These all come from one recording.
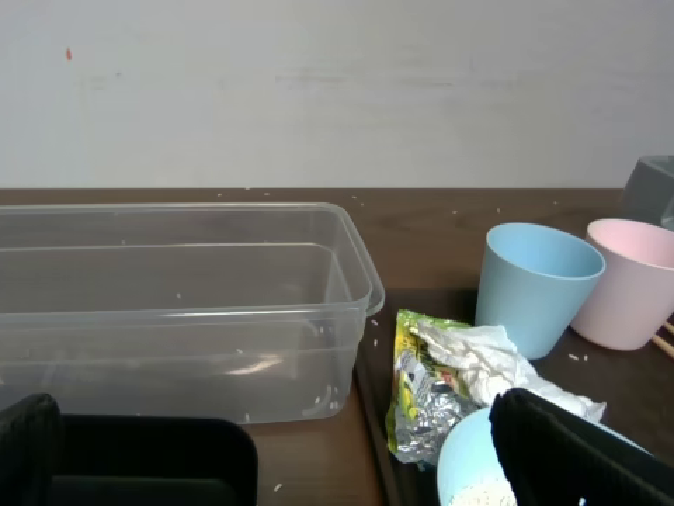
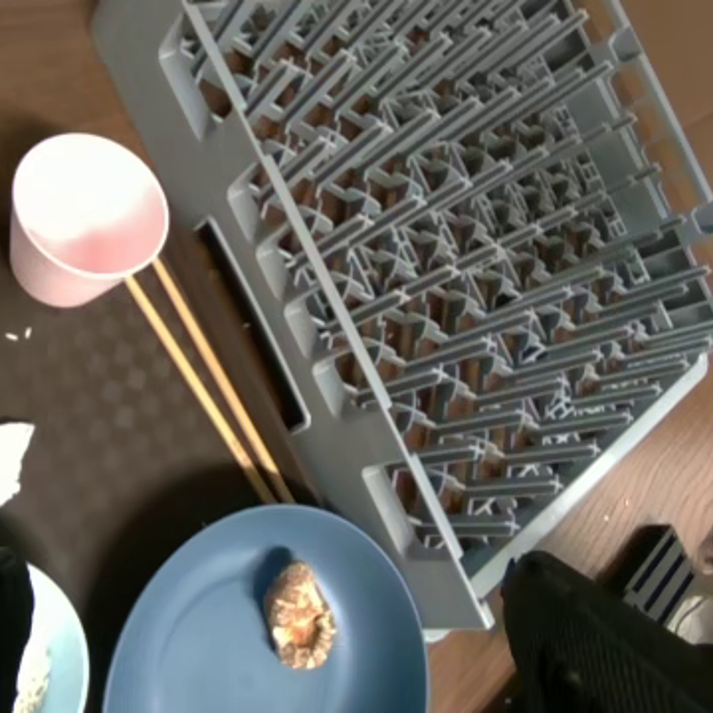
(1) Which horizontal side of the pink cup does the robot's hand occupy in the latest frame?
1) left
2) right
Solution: 2
